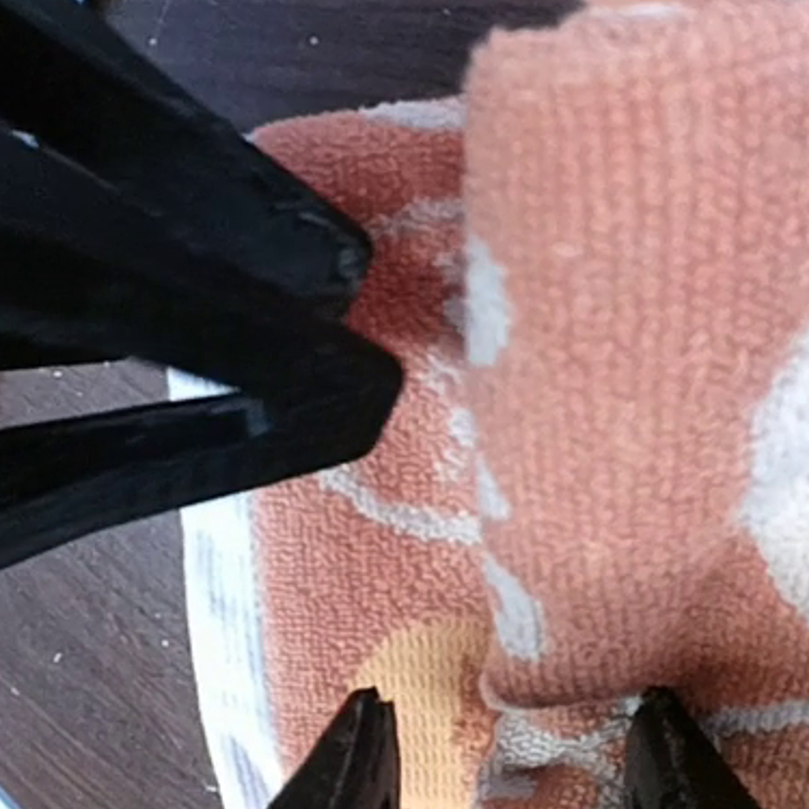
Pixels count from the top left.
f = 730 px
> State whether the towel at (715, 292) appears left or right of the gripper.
right
